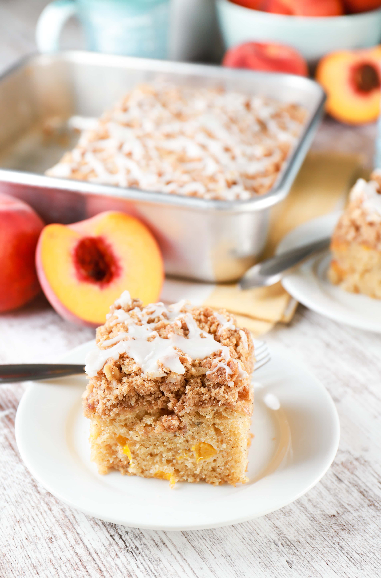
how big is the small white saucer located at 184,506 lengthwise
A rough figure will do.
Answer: 16 centimeters.
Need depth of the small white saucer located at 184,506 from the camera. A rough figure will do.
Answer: 45 centimeters.
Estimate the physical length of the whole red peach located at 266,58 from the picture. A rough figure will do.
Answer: 7 centimeters.
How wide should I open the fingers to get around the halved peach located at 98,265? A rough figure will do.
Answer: 8 centimeters.
